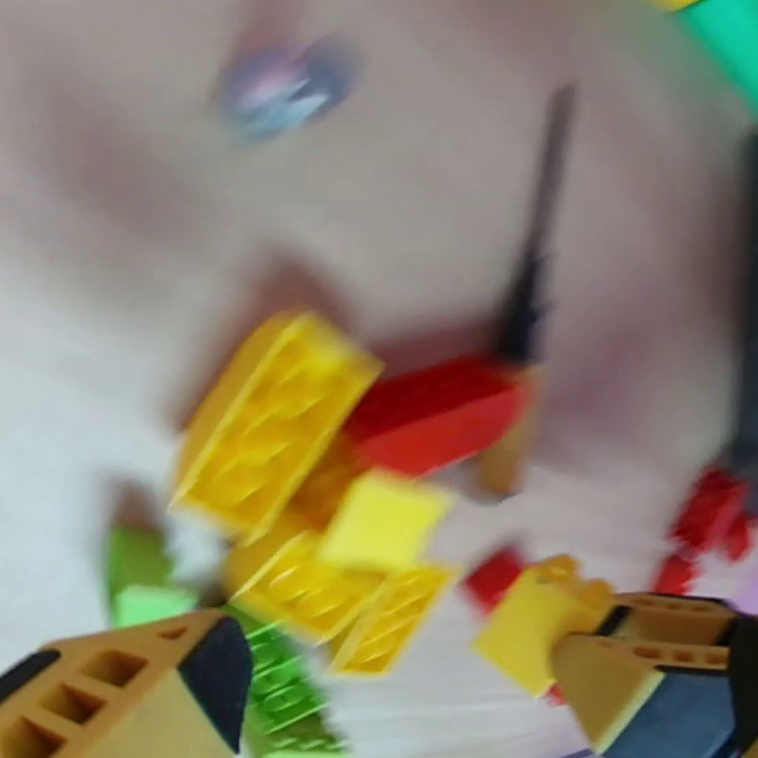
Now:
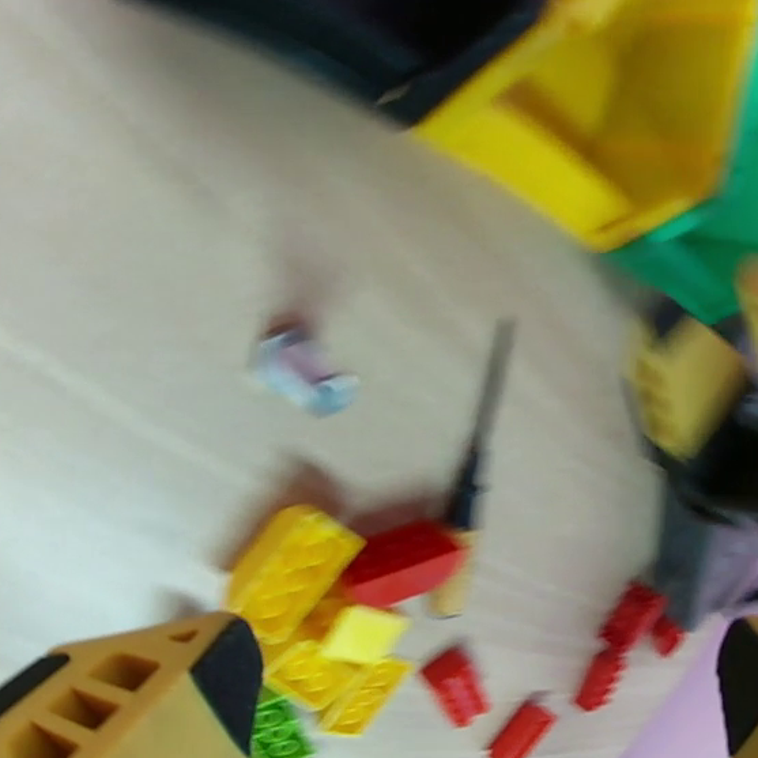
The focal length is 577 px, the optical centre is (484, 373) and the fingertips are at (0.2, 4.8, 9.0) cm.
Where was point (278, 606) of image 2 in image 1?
[253, 478]
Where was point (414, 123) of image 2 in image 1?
out of view
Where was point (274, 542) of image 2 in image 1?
[243, 375]
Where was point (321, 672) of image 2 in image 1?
[326, 586]
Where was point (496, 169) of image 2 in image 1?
out of view
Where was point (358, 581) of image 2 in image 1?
[372, 435]
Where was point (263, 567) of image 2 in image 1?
[227, 414]
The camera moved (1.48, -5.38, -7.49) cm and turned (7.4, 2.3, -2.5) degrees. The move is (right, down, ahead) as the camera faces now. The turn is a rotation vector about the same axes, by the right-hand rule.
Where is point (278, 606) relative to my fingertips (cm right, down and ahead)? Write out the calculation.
Same point in image 1: (253, 478)
Lens distortion: too large to triangulate
Depth: about 22.2 cm
Right of the camera: about -9.0 cm
Down from the camera: about 10.1 cm
Offset = (right, down, depth) - fingertips = (-9.0, 10.1, 22.2) - (0.2, 4.8, 9.0) = (-9.2, 5.3, 13.2) cm
Between the fingers? no
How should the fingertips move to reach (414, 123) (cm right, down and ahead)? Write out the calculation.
Same point in image 1: out of view, so can't triangulate
Depth: about 18.7 cm
Right of the camera: about -2.5 cm
Down from the camera: about -8.8 cm
Offset = (right, down, depth) - fingertips = (-2.5, -8.8, 18.7) - (0.2, 4.8, 9.0) = (-2.7, -13.6, 9.7) cm
Between the fingers? no
